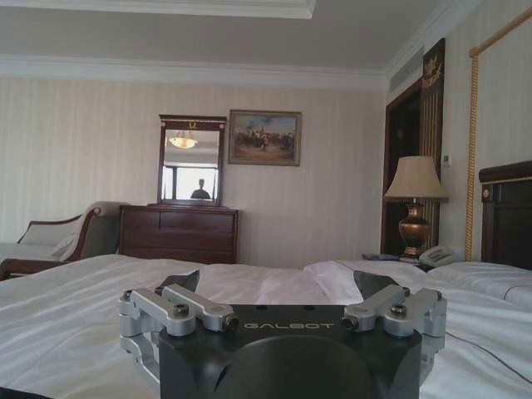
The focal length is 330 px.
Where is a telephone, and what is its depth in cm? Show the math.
Pixel: (440, 255)
Opposite edges: (419, 261), (453, 252)
Size in the image = √((453 - 419)² + (261 - 252)²) = 35 px
True size ≈ 20.3 cm
Depth = focal length · true size / size in the image = 330 · 20.3 / 35 = 191.4 cm
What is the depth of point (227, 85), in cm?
365.0
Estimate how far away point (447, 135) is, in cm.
235.4
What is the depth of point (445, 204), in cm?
235.2
